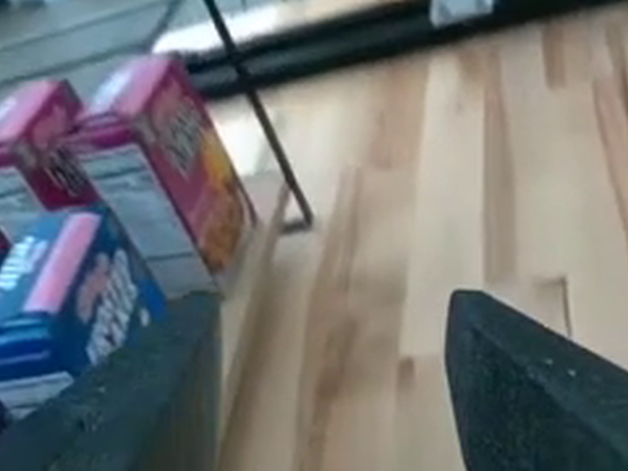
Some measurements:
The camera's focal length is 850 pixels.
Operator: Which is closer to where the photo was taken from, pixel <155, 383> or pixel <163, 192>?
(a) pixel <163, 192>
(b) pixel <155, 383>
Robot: b
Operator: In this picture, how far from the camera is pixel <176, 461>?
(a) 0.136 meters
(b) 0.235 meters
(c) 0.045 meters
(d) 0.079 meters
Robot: d
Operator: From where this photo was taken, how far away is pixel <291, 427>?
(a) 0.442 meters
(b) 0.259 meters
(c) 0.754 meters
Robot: a
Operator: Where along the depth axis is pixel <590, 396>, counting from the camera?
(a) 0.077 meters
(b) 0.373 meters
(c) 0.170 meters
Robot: a
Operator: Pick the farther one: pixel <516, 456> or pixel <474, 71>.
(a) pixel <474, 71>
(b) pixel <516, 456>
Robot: a
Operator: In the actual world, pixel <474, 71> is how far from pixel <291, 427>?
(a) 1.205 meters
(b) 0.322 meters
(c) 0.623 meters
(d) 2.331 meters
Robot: b
